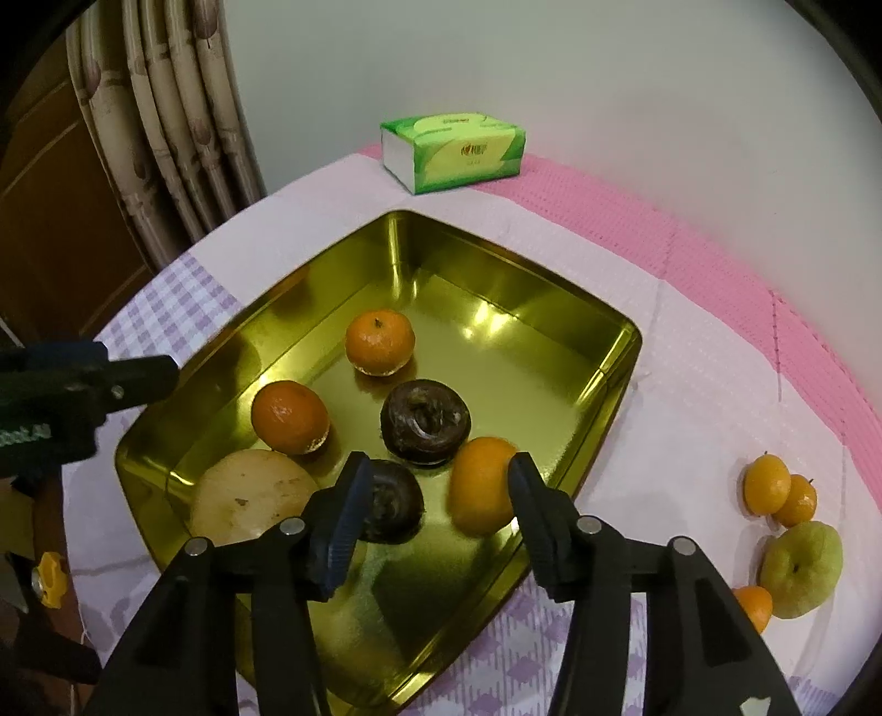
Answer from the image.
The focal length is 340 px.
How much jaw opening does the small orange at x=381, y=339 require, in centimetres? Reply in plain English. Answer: The real-world width of the small orange at x=381, y=339 is close to 3.7 cm.
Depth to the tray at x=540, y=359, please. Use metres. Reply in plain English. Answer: In camera coordinates, the tray at x=540, y=359 has a depth of 0.196 m.
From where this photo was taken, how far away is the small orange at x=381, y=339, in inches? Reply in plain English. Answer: Measured from the camera, the small orange at x=381, y=339 is 6.6 in away.
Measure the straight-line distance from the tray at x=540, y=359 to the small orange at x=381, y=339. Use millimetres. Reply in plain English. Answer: As the crow flies, the tray at x=540, y=359 to the small orange at x=381, y=339 is 94 mm.
